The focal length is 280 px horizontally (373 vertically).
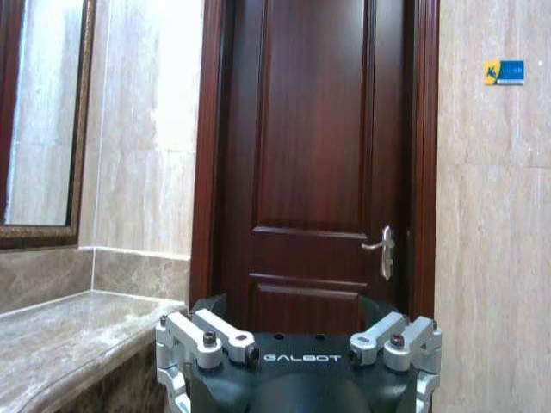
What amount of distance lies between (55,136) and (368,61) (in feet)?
4.099

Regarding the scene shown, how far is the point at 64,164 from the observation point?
1085mm

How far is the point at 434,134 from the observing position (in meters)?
0.943

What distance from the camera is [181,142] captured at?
105.5cm

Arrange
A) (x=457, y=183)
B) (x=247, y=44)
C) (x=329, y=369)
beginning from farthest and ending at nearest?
(x=247, y=44)
(x=457, y=183)
(x=329, y=369)

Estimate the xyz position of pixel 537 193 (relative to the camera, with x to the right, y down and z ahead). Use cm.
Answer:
(86.1, -4.0, 92.7)

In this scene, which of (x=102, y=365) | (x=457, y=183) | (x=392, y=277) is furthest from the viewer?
(x=392, y=277)

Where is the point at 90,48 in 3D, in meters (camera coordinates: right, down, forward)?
(-0.683, -0.438, 1.012)

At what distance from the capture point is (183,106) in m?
1.064

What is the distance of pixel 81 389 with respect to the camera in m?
0.505

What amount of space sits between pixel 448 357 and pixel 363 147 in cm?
61.3

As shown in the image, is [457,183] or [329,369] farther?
[457,183]

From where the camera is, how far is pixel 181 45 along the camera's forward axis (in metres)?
1.081

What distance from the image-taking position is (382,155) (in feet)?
3.516

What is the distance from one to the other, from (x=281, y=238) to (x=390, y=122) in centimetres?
53.8

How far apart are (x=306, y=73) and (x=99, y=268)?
0.964 metres

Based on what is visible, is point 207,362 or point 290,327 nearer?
point 207,362

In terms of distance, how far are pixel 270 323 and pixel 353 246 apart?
0.383m

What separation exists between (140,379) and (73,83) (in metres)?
0.782

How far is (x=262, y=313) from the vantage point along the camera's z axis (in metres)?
1.074

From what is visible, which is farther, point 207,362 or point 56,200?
point 56,200

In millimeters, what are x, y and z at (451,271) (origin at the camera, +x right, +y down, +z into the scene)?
(579, 156, 934)

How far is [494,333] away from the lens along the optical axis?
914 millimetres
